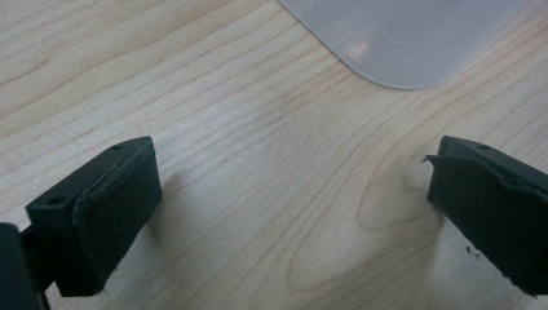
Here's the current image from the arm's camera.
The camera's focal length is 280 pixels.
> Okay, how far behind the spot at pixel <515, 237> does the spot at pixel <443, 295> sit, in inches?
1.1 inches.
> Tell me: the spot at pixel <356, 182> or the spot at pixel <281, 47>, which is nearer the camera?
The spot at pixel <356, 182>.
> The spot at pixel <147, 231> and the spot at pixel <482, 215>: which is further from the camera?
The spot at pixel <147, 231>.
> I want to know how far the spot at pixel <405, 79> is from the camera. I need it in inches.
4.6 inches.
